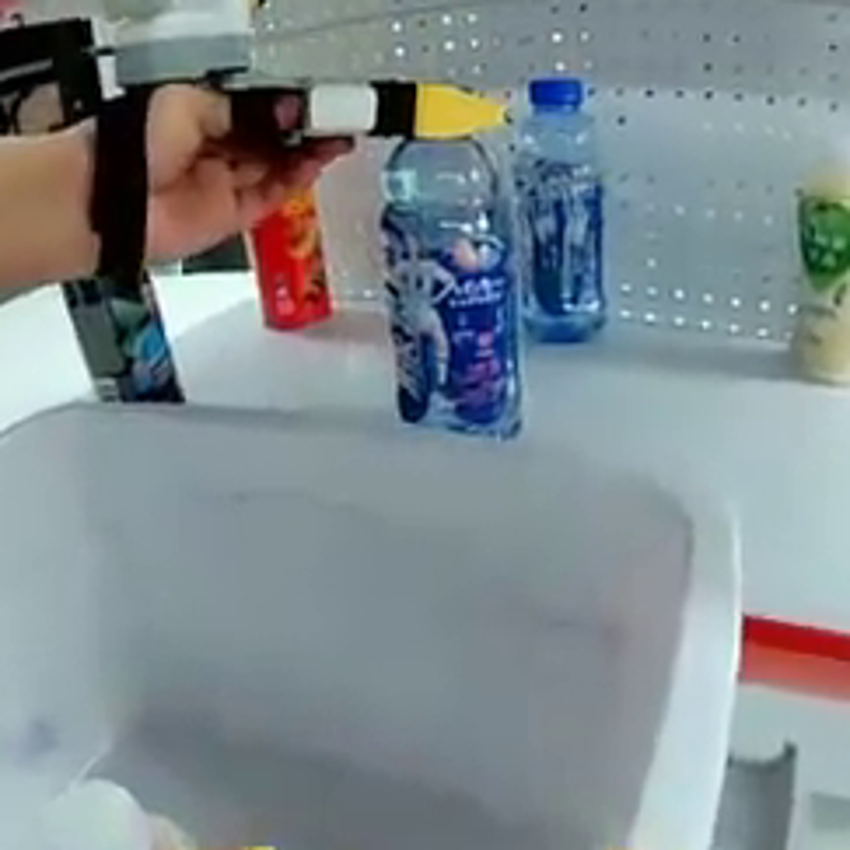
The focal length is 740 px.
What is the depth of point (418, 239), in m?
0.343
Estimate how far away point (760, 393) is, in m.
0.475
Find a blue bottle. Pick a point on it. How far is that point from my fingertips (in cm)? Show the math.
Where the fingertips would meet: at (510, 805), depth ≈ 12.8 cm
Blue bottle: at (452, 257), depth ≈ 34.6 cm
Forward = object depth − fingertip depth = 34.6 − 12.8 = 21.8 cm
Right of the fingertips ≈ -0.9 cm
Down from the fingertips ≈ -17.6 cm
Distance = √(forward² + right² + down²) = √(21.8² + (-0.9)² + (-17.6)²) = 28.0 cm
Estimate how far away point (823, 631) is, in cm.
28.6
